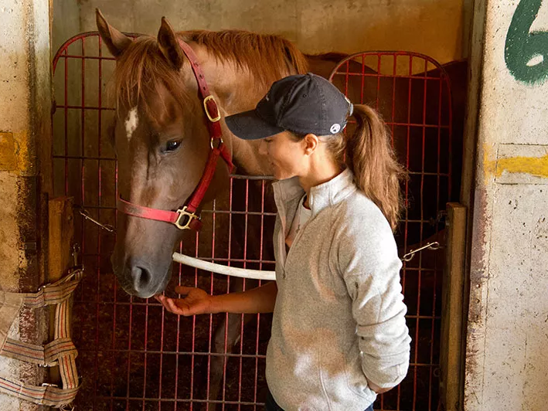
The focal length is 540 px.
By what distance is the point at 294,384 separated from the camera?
145 cm

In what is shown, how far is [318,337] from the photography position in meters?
1.41

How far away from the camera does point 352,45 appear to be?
4892 millimetres

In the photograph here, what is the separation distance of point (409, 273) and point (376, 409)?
3.48 ft

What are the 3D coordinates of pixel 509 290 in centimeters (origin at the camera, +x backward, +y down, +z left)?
(-232, 37, -103)

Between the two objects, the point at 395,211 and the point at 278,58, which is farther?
the point at 278,58

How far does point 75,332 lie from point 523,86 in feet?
11.3

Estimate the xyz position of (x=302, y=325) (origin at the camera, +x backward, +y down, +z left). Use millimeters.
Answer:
(-1426, 321, -76)

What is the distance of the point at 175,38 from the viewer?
207 cm

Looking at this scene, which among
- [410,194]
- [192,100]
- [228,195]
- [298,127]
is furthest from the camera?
[228,195]

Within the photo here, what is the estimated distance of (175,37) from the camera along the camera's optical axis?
2.08m

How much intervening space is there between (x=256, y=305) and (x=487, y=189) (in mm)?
1157

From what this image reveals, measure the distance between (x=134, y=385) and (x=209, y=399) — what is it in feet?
2.27

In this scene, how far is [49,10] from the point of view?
2493mm

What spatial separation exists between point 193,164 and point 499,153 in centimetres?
129

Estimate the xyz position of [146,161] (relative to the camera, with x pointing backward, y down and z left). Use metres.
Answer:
(-2.08, -0.17, 0.49)

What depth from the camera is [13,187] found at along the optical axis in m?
2.39

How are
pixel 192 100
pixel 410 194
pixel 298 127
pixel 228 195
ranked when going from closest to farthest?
pixel 298 127
pixel 192 100
pixel 410 194
pixel 228 195

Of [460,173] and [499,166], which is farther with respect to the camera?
[460,173]

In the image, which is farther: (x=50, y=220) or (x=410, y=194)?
(x=410, y=194)

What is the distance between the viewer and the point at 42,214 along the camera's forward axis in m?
2.45

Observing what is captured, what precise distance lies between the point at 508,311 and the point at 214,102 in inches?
61.6

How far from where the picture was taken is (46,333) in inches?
101
